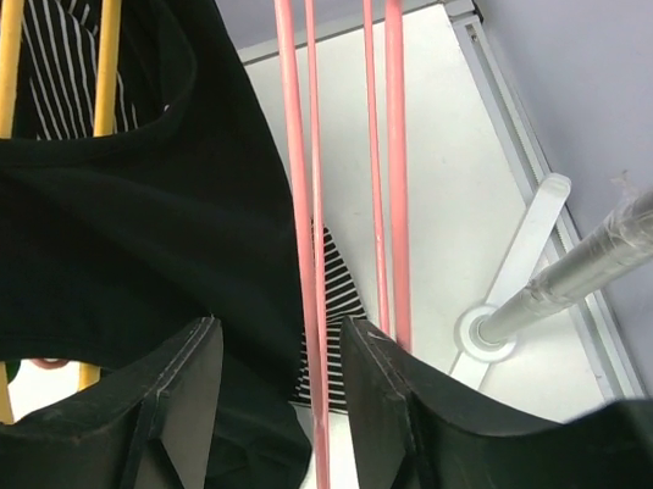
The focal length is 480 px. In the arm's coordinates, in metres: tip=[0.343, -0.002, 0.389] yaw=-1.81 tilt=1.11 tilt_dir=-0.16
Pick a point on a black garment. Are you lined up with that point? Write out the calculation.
Black garment: pixel (84, 246)
Spot straight below the gripper: (336, 357)
Error right in the image ≈ -0.087 m
Error up in the image ≈ 0.035 m
Image right, in the arm's axes = (cos(yaw), sin(yaw)) = (cos(-1.81), sin(-1.81)) = (-0.237, -0.972)
Image up, in the arm's axes = (-sin(yaw), cos(yaw)) = (0.972, -0.237)
Move = error right * image right + error up * image up = -0.087 * (-0.237, -0.972) + 0.035 * (0.972, -0.237) = (0.055, 0.076) m
New position = tip + move = (0.343, -0.002) + (0.055, 0.076) = (0.398, 0.074) m
Length of the move = sqrt(0.055^2 + 0.076^2) = 0.094 m
Lined up (within 0.02 m)? 0.094 >= 0.02, so no
